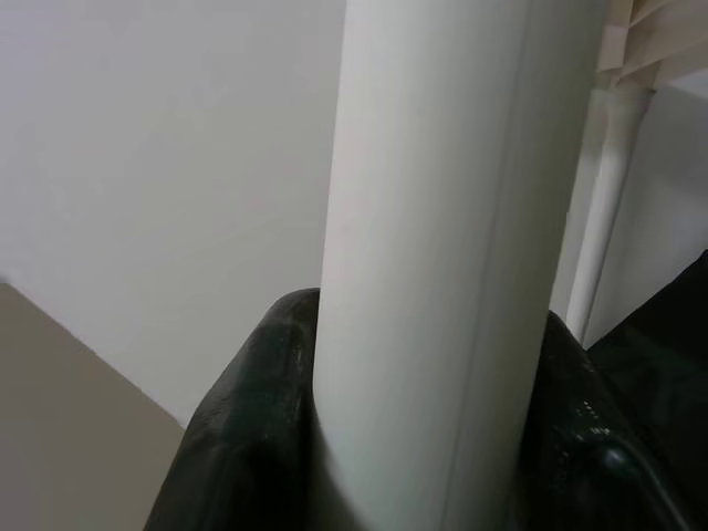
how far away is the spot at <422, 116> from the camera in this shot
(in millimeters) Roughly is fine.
approx. 55mm
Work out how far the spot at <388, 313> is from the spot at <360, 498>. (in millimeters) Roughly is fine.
approx. 26mm
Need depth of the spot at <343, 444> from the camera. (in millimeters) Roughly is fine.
approx. 60mm
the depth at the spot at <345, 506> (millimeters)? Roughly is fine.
approx. 61mm
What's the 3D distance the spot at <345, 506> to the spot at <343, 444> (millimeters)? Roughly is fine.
approx. 9mm
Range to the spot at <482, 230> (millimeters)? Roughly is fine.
approx. 56mm
